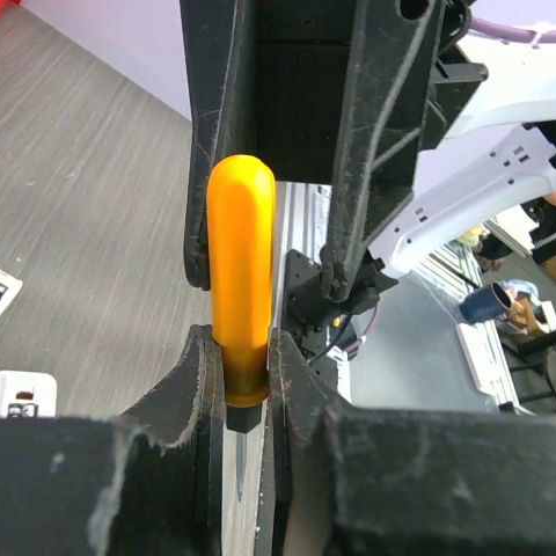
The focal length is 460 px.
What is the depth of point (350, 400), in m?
0.59
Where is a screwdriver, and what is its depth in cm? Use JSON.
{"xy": [240, 194], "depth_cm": 10.2}
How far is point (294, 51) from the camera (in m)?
0.15
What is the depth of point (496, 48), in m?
0.28
